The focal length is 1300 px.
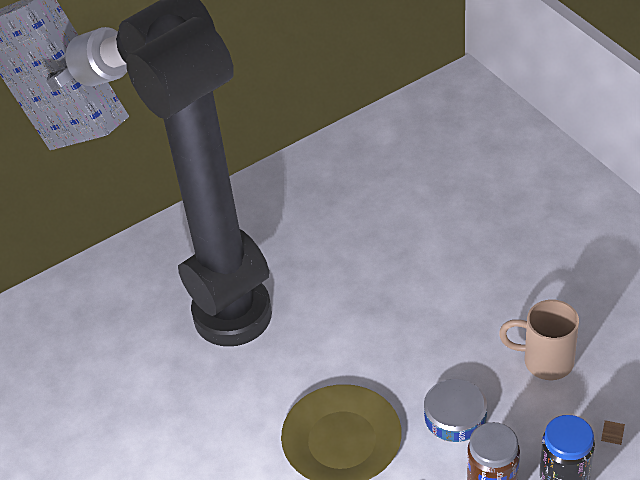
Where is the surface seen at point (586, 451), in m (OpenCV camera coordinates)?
(0.331, 0.263, 1.612)

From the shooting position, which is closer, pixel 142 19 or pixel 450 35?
pixel 142 19

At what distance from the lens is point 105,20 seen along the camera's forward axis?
3.419m

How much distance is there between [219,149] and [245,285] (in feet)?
0.819

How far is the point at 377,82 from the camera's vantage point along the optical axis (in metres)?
3.171

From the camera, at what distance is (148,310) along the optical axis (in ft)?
6.380

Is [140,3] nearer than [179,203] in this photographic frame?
No

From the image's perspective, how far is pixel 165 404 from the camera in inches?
71.95

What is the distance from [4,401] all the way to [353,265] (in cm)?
55.0

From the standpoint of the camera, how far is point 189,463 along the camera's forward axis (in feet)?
5.771

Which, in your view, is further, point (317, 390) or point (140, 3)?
point (140, 3)

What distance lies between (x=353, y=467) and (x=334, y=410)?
96mm

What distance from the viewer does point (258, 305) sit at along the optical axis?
1889 mm

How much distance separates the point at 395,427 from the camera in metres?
1.752

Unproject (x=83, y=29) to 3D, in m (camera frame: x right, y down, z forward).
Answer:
(-0.620, -0.551, 3.401)

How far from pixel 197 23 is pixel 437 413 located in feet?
1.992

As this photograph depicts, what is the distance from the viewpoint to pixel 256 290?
190.8 centimetres
